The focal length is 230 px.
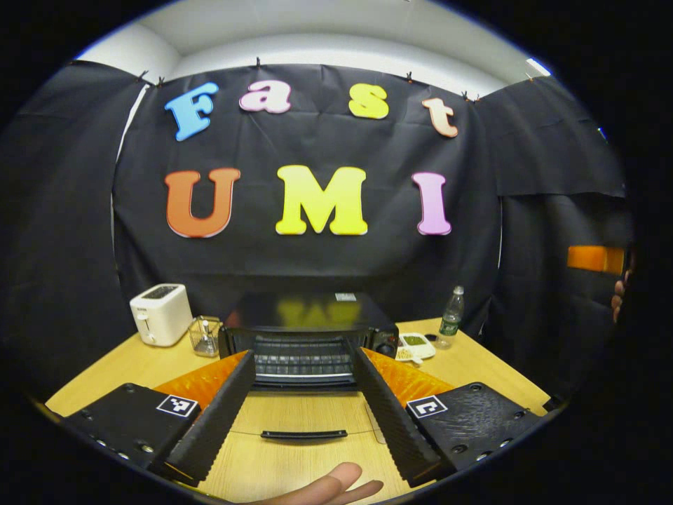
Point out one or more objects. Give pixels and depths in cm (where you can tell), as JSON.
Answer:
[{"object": "black electric oven", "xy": [301, 313], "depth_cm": 41.4}, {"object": "white toaster", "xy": [162, 314], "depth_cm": 41.7}, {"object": "small glass jar", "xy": [204, 335]}, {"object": "door handle", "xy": [303, 435]}]

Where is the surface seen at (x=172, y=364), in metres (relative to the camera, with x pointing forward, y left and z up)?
(0.370, 0.387, -0.312)

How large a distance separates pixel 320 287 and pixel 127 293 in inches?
31.91

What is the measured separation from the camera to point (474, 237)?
33.64 inches

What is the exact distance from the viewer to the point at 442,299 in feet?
2.879

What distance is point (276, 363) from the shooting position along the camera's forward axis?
423 millimetres

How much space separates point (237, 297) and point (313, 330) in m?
0.500

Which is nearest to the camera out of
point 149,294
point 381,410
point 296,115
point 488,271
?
point 381,410

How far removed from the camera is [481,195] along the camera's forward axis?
2.744 ft

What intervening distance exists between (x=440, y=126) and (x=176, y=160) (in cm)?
114.8

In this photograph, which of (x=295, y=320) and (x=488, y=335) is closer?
(x=295, y=320)

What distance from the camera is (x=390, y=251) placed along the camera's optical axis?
0.815m

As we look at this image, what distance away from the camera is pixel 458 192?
2.687 ft

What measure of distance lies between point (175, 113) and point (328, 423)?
128.3 cm

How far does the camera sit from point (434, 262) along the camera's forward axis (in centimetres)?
84.2

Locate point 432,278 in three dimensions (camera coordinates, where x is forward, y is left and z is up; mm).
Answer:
(850, -392, -114)

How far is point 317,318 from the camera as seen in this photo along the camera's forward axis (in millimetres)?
393

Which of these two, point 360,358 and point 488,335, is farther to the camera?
point 488,335
